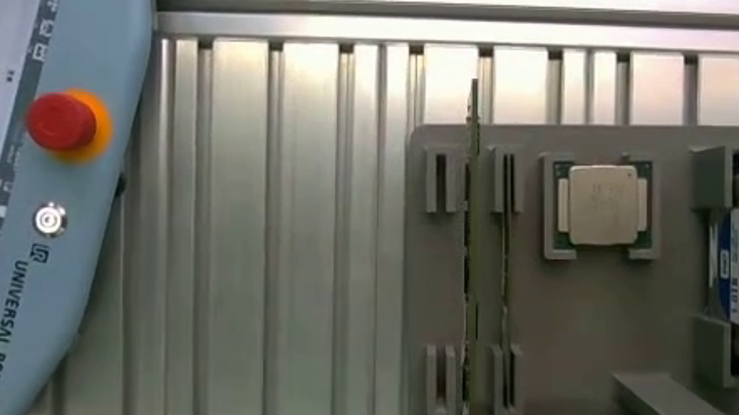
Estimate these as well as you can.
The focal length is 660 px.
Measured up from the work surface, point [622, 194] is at 2 cm.
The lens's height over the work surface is 38 cm.
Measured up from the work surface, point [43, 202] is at 3 cm.
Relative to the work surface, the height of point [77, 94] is 4 cm.
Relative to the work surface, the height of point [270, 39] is 0 cm.
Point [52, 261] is 3 cm above the work surface.
